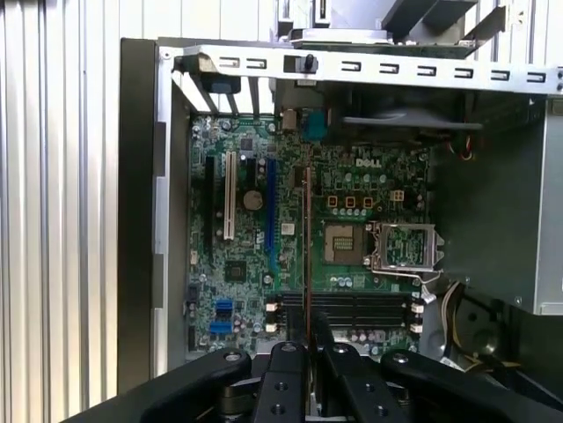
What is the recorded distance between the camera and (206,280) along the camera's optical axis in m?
0.357

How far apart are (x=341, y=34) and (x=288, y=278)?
232 mm

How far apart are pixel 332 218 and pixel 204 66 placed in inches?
8.07

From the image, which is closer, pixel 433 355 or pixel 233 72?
pixel 233 72

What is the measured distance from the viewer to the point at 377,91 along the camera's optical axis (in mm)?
214

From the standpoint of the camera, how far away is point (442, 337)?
0.383 metres

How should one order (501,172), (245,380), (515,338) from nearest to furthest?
(245,380) → (501,172) → (515,338)

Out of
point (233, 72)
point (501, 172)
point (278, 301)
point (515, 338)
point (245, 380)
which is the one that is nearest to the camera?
point (245, 380)

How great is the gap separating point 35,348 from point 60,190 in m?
0.170

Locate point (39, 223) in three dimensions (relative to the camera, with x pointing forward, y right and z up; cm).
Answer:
(36.0, -25.5, -0.8)

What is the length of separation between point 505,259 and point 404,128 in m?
0.123

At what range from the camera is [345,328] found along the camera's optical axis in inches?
14.17

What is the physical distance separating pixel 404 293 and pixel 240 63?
0.284 m

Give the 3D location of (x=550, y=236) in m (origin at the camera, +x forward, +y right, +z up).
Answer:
(0.223, 0.174, -0.014)

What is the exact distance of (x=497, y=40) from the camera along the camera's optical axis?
0.373m

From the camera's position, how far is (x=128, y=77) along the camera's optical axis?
0.193 meters

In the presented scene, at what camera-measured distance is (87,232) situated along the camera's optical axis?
0.363 metres

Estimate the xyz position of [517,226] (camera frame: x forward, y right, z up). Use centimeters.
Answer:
(24.2, 16.6, -0.7)

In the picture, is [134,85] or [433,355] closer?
[134,85]

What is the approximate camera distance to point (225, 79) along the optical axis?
21.3cm

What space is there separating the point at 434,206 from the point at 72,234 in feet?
1.250

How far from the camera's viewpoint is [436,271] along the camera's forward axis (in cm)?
34.0
